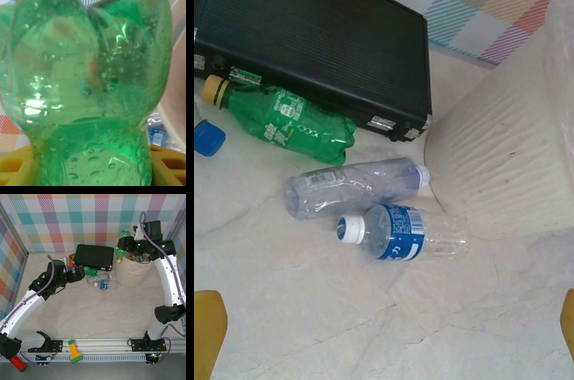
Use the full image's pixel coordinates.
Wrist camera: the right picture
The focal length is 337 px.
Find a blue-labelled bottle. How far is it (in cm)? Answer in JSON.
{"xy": [404, 234], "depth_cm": 36.2}
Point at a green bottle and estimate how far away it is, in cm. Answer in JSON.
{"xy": [297, 127], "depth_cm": 35.2}
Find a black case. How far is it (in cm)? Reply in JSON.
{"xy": [310, 44], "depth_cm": 38.6}
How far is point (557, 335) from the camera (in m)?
0.519
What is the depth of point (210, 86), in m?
0.332
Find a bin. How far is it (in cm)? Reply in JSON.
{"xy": [506, 173], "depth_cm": 37.3}
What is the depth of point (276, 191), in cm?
37.2
